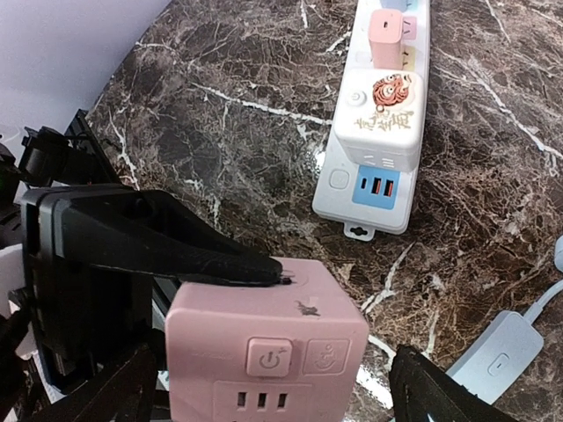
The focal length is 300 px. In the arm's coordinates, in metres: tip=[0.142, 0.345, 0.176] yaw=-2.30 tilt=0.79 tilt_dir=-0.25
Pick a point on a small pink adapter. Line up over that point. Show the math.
Small pink adapter: at (259, 353)
Spot straight below the gripper: (274, 364)
Offset right in the image ≈ 0.005 m (measured parallel to the ground, though from here the point appears left of the landing spot)
Offset up in the image ≈ 0.008 m
Image right, in the arm's axes = (cos(yaw), sin(yaw)) = (cos(-2.30), sin(-2.30)) = (-0.666, -0.746)
Image up, in the arm's axes = (-sin(yaw), cos(yaw)) = (0.746, -0.666)
Move = offset right × image right + offset up × image up = 0.005 × (-0.666, -0.746) + 0.008 × (0.746, -0.666) = (0.003, -0.009) m
Target = tip + move = (0.142, 0.345) + (0.003, -0.009) = (0.145, 0.336) m
Distance to move = √(0.003² + (-0.009)²) = 0.009 m
Lined up before moving (within 0.02 m)? 0.009 < 0.02, so yes
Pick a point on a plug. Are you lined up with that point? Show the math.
Plug: at (385, 22)
Spot straight below the gripper: (274, 364)
Offset right in the image ≈ 0.059 m
Offset up in the image ≈ 0.226 m
Image right, in the arm's axes = (cos(yaw), sin(yaw)) = (cos(-2.30), sin(-2.30)) = (-0.666, -0.746)
Image up, in the arm's axes = (-sin(yaw), cos(yaw)) = (0.746, -0.666)
Move = offset right × image right + offset up × image up = 0.059 × (-0.666, -0.746) + 0.226 × (0.746, -0.666) = (0.129, -0.195) m
Target = tip + move = (0.142, 0.345) + (0.129, -0.195) = (0.271, 0.150) m
Distance to move = √(0.129² + (-0.195)²) = 0.234 m
Lined up (within 0.02 m)? 0.234 ≥ 0.02, so no
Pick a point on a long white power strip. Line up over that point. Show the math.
Long white power strip: at (366, 184)
Spot straight below the gripper: (274, 364)
Offset right in the image ≈ 0.018 m
Offset up in the image ≈ 0.103 m
Image right, in the arm's axes = (cos(yaw), sin(yaw)) = (cos(-2.30), sin(-2.30)) = (-0.666, -0.746)
Image up, in the arm's axes = (-sin(yaw), cos(yaw)) = (0.746, -0.666)
Move = offset right × image right + offset up × image up = 0.018 × (-0.666, -0.746) + 0.103 × (0.746, -0.666) = (0.065, -0.082) m
Target = tip + move = (0.142, 0.345) + (0.065, -0.082) = (0.207, 0.263) m
Distance to move = √(0.065² + (-0.082)²) = 0.105 m
Lined up before moving (within 0.02 m)? 0.105 ≥ 0.02, so no
